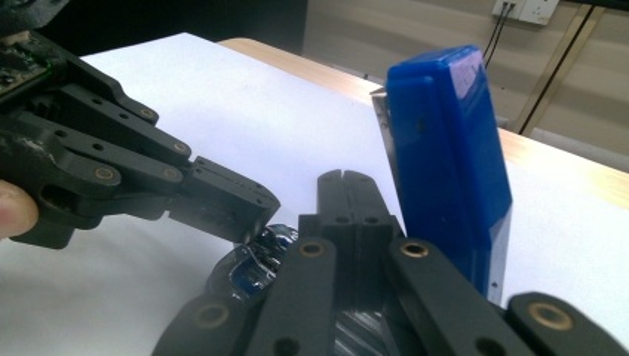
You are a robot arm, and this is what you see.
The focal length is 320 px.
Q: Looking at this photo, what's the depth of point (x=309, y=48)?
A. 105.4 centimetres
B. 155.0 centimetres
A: B
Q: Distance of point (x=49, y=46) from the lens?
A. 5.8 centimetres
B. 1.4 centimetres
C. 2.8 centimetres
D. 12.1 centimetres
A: D
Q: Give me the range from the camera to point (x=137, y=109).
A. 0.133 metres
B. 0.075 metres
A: A
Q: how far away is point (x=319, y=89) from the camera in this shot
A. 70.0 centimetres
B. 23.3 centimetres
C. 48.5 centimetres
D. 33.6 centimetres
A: D
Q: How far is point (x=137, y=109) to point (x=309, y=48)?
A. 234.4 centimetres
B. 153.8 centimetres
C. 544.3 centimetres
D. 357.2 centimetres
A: B
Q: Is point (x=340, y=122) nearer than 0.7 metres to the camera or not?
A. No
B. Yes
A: B
